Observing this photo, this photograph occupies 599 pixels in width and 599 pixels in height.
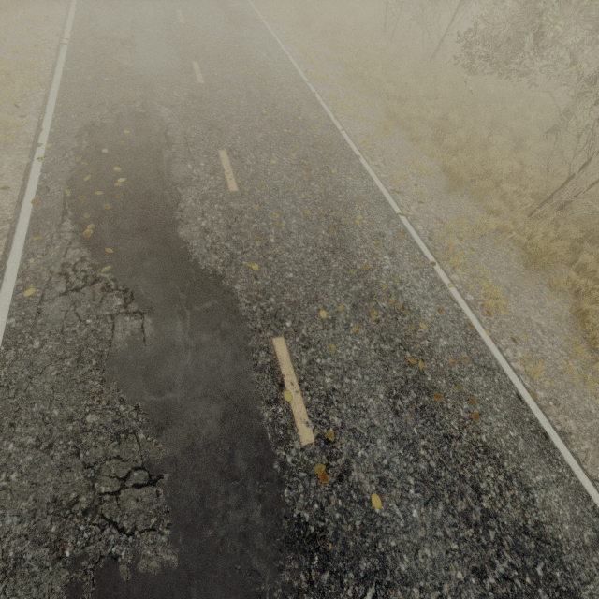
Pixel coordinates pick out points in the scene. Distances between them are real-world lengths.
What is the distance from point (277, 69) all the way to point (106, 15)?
21.2 ft

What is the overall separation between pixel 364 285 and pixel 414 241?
1.96m

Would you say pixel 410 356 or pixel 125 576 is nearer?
pixel 125 576

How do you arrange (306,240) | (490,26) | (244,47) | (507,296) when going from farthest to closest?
(244,47) > (490,26) > (507,296) > (306,240)

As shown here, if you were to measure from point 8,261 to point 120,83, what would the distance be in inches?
246

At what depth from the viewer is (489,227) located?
22.4 ft

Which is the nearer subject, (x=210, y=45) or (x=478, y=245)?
(x=478, y=245)

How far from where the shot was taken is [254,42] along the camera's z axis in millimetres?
11438

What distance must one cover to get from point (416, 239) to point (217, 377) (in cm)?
499

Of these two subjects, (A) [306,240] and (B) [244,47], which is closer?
(A) [306,240]

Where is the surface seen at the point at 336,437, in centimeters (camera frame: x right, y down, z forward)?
(47, 177, 383)

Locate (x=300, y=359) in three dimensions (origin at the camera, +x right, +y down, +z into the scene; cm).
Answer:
(2, 88, 435)

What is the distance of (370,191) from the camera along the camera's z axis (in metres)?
7.20

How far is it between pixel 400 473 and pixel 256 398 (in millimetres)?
2018

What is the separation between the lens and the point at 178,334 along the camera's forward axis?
4289 mm

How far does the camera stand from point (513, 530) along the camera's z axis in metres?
3.60

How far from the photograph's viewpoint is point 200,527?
123 inches

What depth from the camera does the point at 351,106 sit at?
32.9 ft

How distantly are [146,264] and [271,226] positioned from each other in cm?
234

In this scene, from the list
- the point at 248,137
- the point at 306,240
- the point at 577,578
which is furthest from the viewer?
the point at 248,137

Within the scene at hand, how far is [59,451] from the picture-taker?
3.35 metres

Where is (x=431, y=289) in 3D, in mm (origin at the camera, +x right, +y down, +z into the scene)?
(2517, -187, 5691)

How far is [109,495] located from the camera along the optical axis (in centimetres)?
319
